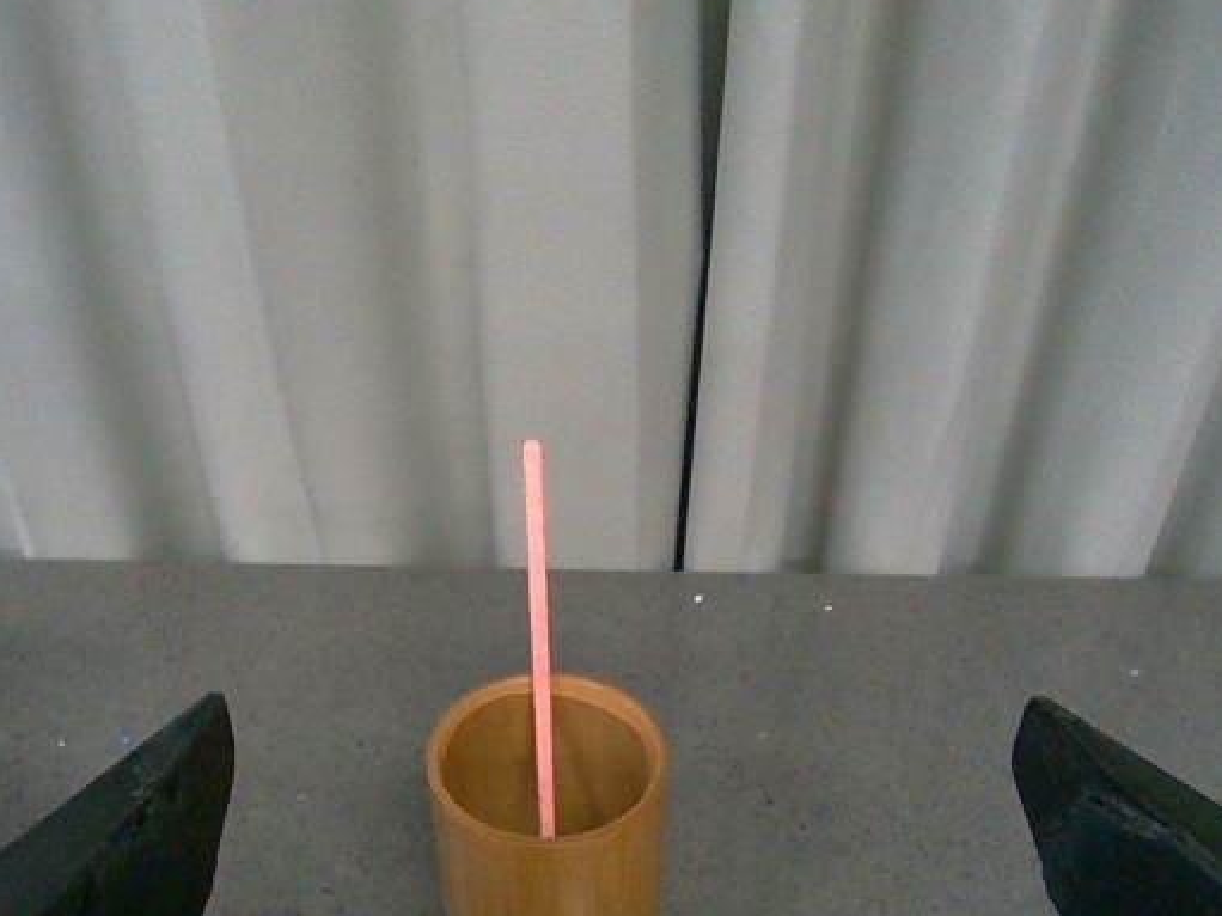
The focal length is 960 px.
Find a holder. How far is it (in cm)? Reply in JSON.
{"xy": [546, 905], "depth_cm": 30.0}
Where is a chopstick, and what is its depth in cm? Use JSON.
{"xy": [536, 639], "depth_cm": 34.8}
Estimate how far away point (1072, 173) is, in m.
0.528
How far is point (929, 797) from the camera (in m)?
0.467
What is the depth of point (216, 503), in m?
0.661
